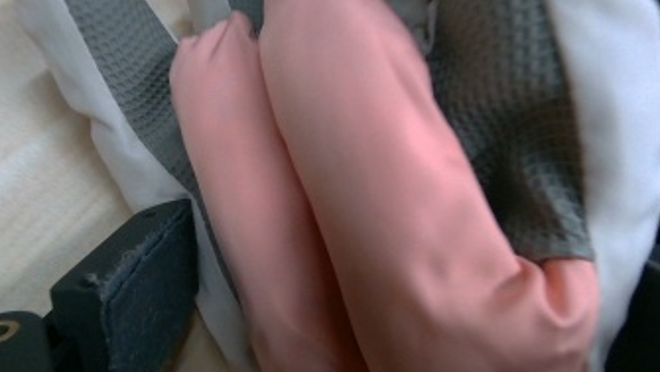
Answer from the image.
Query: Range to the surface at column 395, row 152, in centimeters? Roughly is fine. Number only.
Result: 6
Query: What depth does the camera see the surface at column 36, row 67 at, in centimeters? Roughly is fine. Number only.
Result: 11
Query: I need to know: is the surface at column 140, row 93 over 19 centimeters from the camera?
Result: No.
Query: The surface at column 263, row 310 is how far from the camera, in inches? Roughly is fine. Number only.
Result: 3
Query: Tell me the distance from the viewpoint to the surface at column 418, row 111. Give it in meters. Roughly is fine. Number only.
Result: 0.06
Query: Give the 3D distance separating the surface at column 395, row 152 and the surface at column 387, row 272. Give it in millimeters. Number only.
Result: 17
